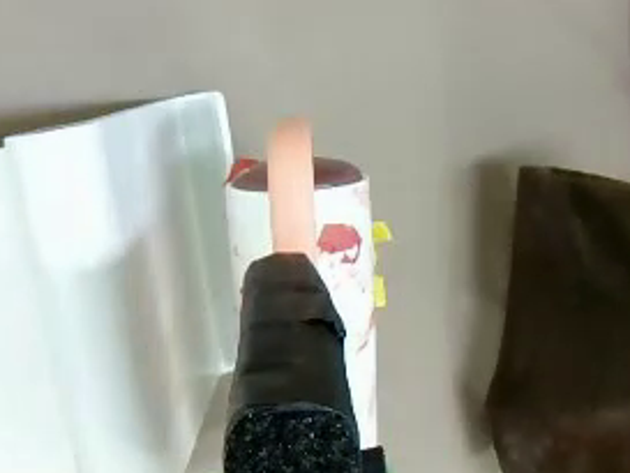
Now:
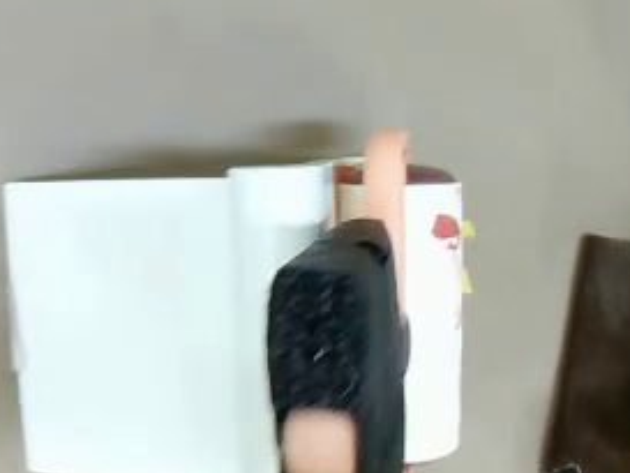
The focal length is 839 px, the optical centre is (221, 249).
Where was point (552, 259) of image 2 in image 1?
[438, 172]
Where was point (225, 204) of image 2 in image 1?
[13, 174]
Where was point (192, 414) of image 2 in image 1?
[22, 397]
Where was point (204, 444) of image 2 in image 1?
[39, 426]
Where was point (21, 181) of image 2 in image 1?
out of view
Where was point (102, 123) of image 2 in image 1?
out of view
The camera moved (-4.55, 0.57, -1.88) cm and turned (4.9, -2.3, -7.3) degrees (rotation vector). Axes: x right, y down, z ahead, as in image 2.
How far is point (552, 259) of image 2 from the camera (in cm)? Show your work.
Match in image 1: (438, 172)
Lens distortion: too large to triangulate
Estimated depth ~ 38.1 cm
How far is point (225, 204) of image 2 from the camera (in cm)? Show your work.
Match in image 1: (13, 174)
Lens distortion: small
Corrected for the turn = (13, 174) rotated by (-4.9, 2.3, 7.3) degrees = (56, 223)
Parallax in x = 56 - 225 = -169 px
Pixels from centre = 56 - 221 = -165 px
Depth = (focal length * move right - pixels from centre * move ahead) / parallax = (839 * (-4.55) - (-165) * (-1.88)) / (-169) = (-3817.45 - 310.2) / (-169) = -4127.65 / (-169) = 24.4 cm
